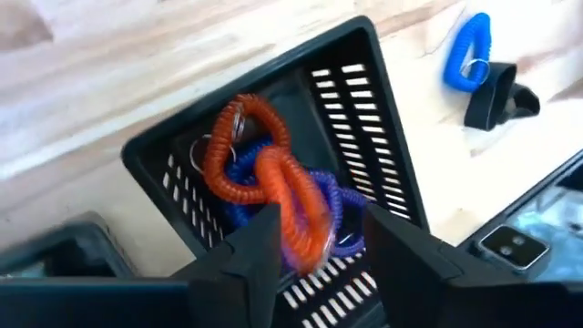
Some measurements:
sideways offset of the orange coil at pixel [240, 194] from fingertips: 3.7 cm left
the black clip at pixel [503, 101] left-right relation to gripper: right
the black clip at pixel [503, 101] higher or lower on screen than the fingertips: higher
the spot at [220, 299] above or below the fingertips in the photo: below
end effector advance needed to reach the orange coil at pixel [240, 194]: 3.8 cm
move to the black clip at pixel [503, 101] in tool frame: 16.3 cm right; 2.3 cm up; 15.0 cm forward
